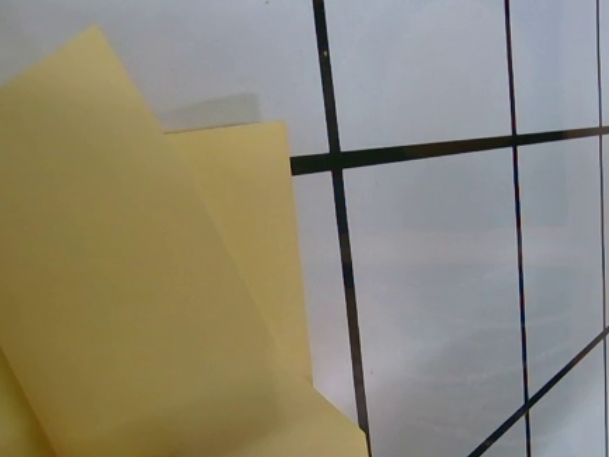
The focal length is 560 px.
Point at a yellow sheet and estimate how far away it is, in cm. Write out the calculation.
Position in the image: (132, 332)
Edges: (49, 436), (255, 303)
Size in pixels = √((255 − 49)² + (436 − 303)²) = 245 px
Actual size ≈ 4.3 cm
Depth = focal length × actual size ÷ size in pixels = 560 × 4.3 ÷ 245 = 9.8 cm
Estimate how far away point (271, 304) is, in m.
0.115
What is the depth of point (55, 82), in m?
0.082
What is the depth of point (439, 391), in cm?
16.5
